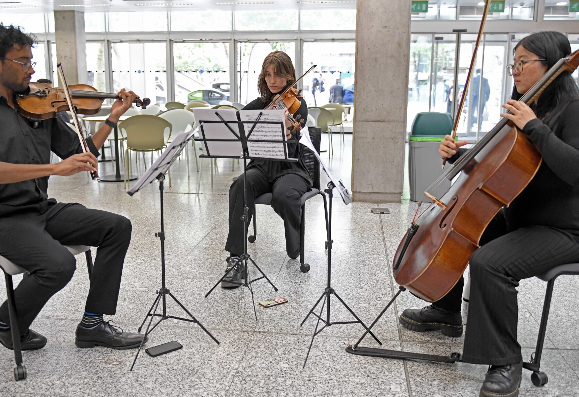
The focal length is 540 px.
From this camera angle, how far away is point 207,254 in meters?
3.54

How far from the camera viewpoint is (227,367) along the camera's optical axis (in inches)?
83.4

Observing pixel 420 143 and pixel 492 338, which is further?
pixel 420 143

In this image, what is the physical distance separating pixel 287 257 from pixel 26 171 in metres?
1.90

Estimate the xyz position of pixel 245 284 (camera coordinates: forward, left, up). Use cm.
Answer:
(293, 24, -47)

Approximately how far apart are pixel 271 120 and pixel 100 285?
3.54 ft

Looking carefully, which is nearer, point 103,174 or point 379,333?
point 379,333

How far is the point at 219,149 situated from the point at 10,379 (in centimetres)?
149

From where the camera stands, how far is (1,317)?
7.01 ft

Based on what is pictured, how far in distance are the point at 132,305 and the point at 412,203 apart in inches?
124

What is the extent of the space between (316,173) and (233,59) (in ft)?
34.1

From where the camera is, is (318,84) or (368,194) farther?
(318,84)

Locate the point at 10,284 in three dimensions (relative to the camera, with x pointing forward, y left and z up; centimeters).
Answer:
(198, 104, -32)

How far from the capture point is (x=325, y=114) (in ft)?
27.4

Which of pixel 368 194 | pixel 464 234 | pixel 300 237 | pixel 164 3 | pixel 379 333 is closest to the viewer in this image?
pixel 464 234

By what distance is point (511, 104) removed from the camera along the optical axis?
188 cm

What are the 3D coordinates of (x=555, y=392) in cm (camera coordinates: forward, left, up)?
(196, -96, -70)

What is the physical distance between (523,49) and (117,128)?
5.18m

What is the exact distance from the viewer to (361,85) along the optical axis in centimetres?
492

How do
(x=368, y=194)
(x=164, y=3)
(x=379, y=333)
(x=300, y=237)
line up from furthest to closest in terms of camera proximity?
(x=164, y=3)
(x=368, y=194)
(x=300, y=237)
(x=379, y=333)

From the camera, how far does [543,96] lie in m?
2.03

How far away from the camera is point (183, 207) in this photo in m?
4.94

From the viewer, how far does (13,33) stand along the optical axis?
208 centimetres
